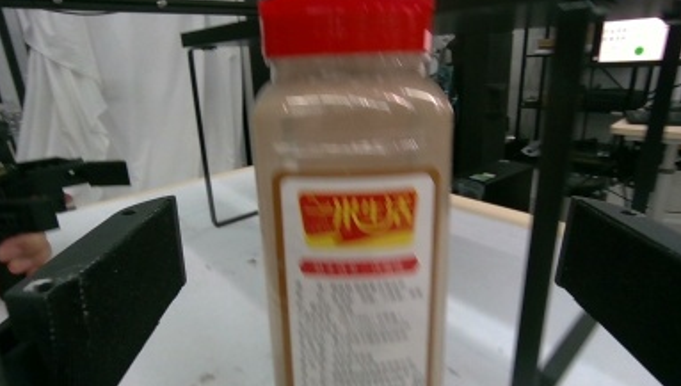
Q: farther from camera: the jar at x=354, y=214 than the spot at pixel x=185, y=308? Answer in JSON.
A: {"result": false}
